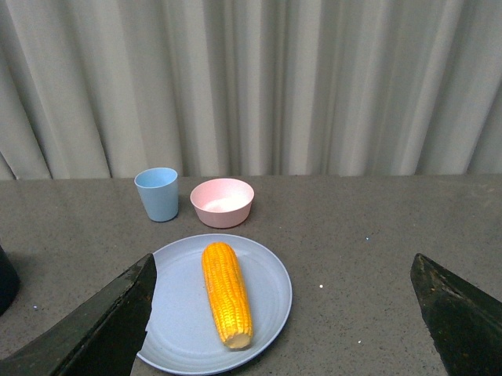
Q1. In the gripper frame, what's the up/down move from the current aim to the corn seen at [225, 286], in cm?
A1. 22.5 down

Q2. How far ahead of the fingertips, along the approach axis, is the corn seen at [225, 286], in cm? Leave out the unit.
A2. 20.0

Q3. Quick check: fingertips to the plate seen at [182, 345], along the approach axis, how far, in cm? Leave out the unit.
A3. 15.0

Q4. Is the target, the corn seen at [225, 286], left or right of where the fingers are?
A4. left

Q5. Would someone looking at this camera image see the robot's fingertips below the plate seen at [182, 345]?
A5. no

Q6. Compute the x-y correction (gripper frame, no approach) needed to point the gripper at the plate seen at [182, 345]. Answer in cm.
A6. 9.0 left / 27.0 down

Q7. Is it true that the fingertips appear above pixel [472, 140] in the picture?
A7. no

